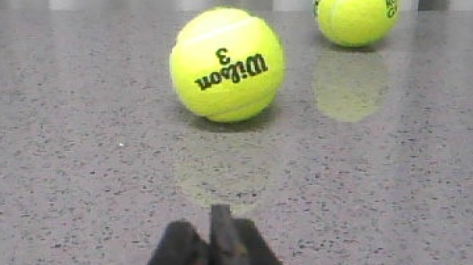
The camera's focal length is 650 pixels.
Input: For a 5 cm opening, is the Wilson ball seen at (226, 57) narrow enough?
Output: Nope.
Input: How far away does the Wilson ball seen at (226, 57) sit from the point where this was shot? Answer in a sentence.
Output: Measured from the camera, the Wilson ball seen at (226, 57) is 0.356 m away.
